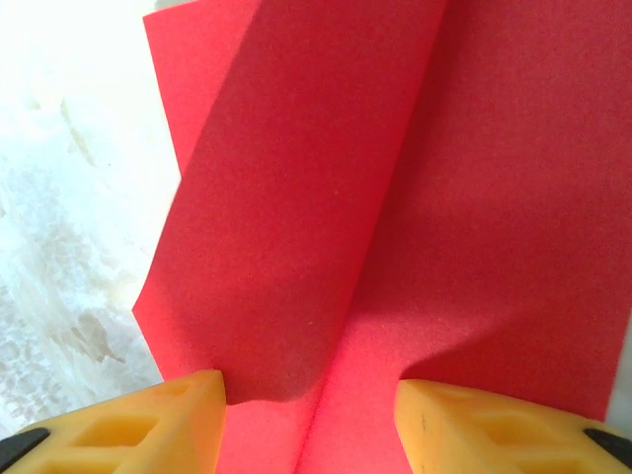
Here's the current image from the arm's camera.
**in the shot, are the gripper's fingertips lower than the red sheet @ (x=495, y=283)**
Yes.

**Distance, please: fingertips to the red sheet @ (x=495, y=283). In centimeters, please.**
Close to 4.8 cm.

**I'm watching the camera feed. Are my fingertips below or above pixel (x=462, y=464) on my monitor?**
In the photo, the fingertips are above pixel (x=462, y=464).

